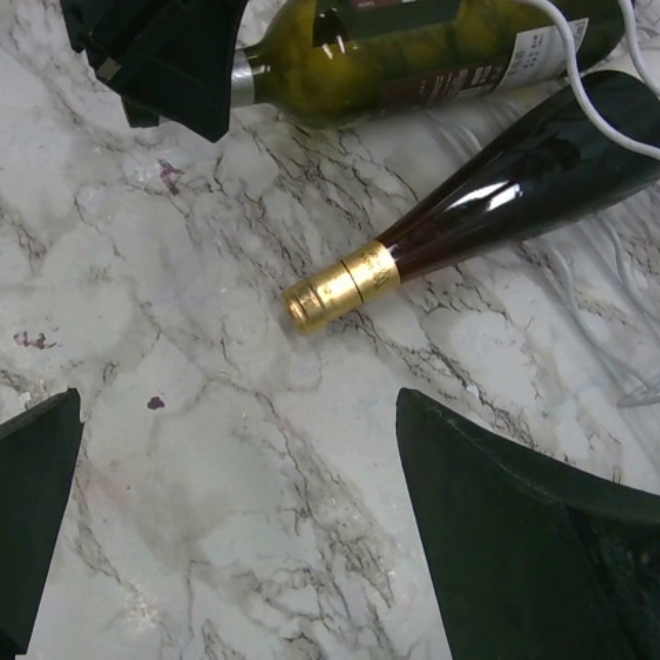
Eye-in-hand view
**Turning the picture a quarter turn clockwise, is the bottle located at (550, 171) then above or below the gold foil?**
Below.

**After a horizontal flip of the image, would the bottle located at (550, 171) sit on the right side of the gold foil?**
No.

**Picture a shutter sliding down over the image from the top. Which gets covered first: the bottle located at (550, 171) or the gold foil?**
The bottle.

